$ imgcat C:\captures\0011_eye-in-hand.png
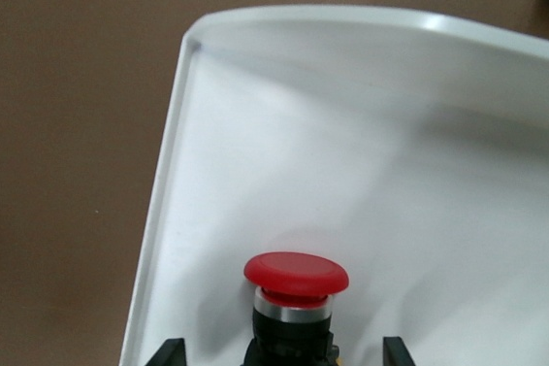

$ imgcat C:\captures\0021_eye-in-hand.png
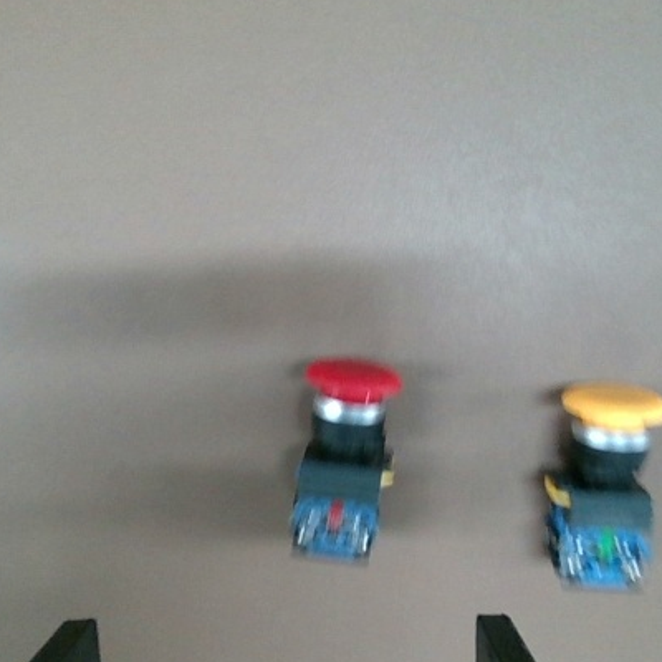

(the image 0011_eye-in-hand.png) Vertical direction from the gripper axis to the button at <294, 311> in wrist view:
up
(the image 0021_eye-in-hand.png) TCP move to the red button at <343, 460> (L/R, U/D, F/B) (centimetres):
1.7 to the right, 2.3 up, 9.3 forward
